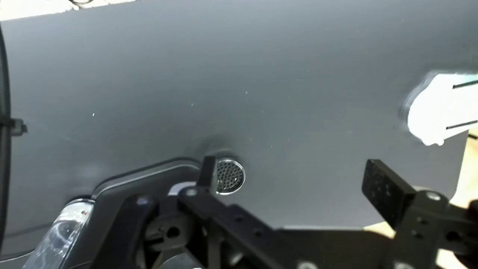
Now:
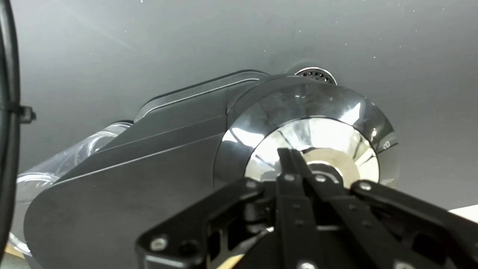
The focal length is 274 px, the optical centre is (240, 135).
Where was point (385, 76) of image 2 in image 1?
[280, 157]
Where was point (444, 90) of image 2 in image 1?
[320, 164]
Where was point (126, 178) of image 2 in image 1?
out of view
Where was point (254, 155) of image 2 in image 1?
out of view
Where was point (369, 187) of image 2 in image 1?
on the gripper
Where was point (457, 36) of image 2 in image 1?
[327, 131]
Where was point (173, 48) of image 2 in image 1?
[121, 144]
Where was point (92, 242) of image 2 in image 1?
out of view
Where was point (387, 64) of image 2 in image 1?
[281, 150]
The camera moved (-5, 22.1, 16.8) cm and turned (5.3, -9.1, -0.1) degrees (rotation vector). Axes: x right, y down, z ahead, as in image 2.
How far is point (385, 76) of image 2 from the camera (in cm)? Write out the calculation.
In image 1: (280, 157)
Lens distortion: small
With the camera's turn undone = (280, 157) rotated by (-5.3, 9.1, 0.1) degrees = (327, 184)
Shift in y = 184 - 76 = 108 px
Pixels from centre = 184 - 135 = 49 px
Depth = (focal length * move down - pixels from centre * move ahead) / shift = (274 * 22.1 - 49 * 16.8) / 108 = (6055.4 - 823.2) / 108 = 5232.2 / 108 = 48.4 cm
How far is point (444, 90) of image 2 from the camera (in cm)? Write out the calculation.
In image 1: (320, 164)
Lens distortion: small
With the camera's turn undone = (320, 164) rotated by (-5.3, 9.1, 0.1) degrees = (372, 193)
Shift in y = 193 - 90 = 103 px
Pixels from centre = 193 - 135 = 58 px
Depth = (focal length * move down - pixels from centre * move ahead) / shift = (274 * 22.1 - 58 * 16.8) / 103 = (6055.4 - 974.4) / 103 = 5081 / 103 = 49.3 cm
